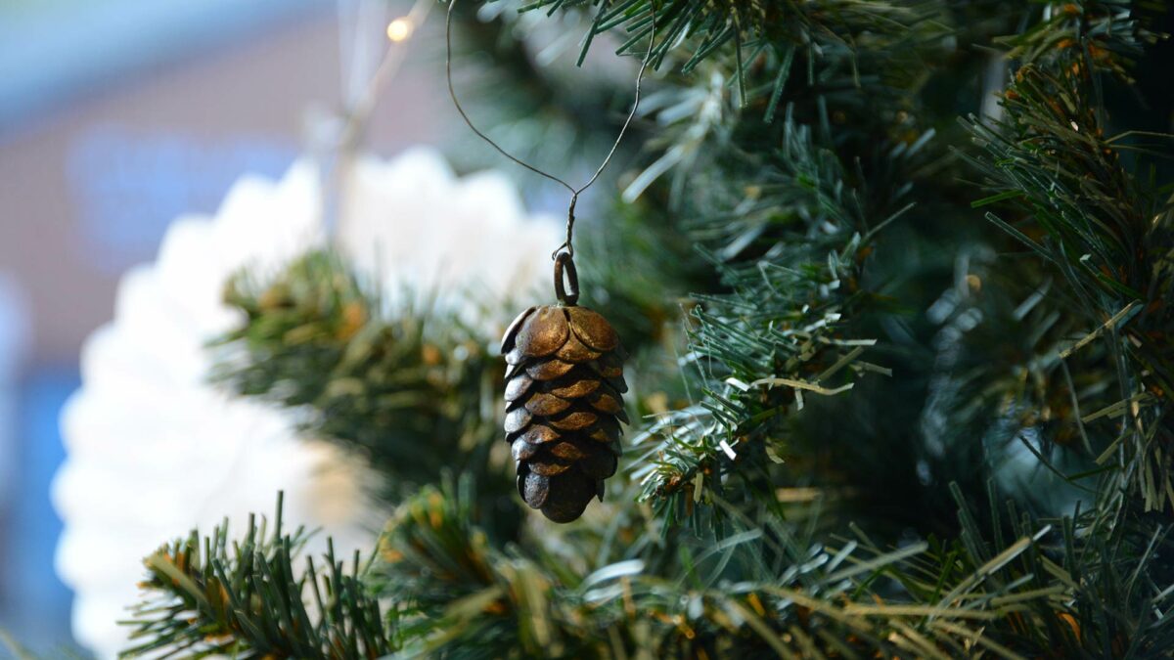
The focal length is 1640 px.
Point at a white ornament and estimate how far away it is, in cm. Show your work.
Position in the image: (236, 442)
Edge pixels: (57, 558), (500, 174)
Span in pixels = √((500 - 57)² + (558 - 174)²) = 586 px
Actual span ≈ 16.2 cm
Distance = focal length × actual span / span in pixels = 1640 × 16.2 / 586 = 45.3 cm
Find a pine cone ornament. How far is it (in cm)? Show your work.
Position in the image: (563, 403)
Edge pixels: (560, 255), (564, 520)
Span in pixels = √((564 - 560)² + (520 - 255)²) = 265 px
Actual span ≈ 5.1 cm
Distance = focal length × actual span / span in pixels = 1640 × 5.1 / 265 = 31.6 cm
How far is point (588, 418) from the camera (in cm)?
31.3
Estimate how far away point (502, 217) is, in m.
0.474
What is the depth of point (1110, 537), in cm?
30.6
